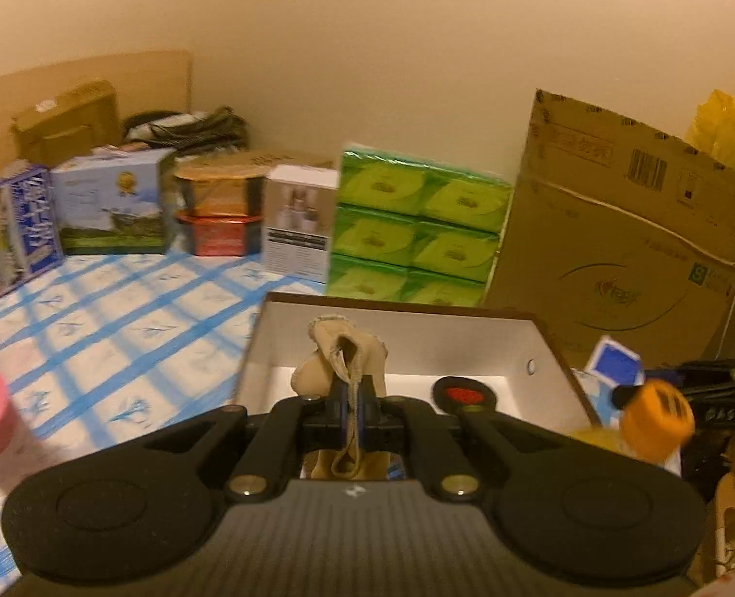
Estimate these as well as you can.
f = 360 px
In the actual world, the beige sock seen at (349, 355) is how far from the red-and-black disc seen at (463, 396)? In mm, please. 338 millimeters
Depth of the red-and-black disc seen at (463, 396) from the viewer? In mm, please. 450 millimeters
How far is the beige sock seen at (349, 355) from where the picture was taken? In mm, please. 157 millimeters
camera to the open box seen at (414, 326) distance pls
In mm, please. 437 millimeters
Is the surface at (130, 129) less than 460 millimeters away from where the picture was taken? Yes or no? No
